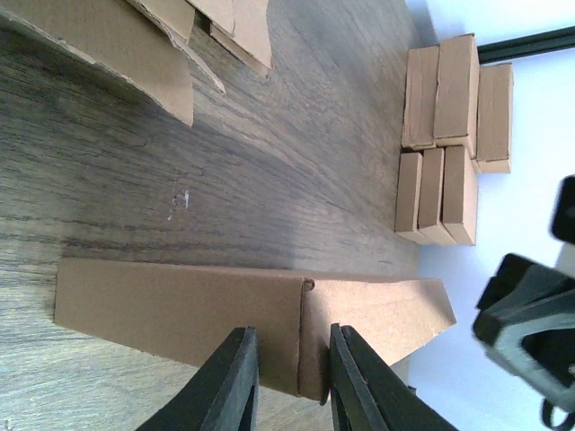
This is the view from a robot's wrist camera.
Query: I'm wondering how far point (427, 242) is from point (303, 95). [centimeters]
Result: 47.2cm or so.
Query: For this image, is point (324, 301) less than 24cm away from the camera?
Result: Yep
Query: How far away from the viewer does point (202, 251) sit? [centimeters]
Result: The camera is 23.4cm from point (202, 251).
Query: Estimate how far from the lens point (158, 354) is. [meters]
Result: It's roughly 0.116m from the lens.
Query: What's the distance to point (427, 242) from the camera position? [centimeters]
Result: Roughly 69.5cm from the viewpoint.
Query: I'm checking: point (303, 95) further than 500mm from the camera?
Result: Nope
